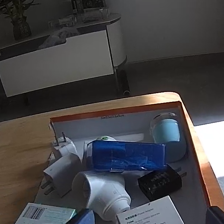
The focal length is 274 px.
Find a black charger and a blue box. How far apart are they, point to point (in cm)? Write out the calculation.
Black charger: pixel (160, 181), depth: about 33.7 cm
Blue box: pixel (127, 156), depth: about 31.3 cm
Offset in the image plane: about 5.1 cm
Depth offset = 33.7 - 31.3 = 2.4 cm
Straight-line distance = sqrt(offset in the image plane^2 + depth offset^2) = sqrt(5.1^2 + 2.4^2) = 5.6 cm
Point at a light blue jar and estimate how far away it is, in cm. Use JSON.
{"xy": [166, 128], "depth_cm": 37.7}
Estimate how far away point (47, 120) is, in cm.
54.4
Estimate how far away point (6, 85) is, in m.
1.23
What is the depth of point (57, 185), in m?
0.34
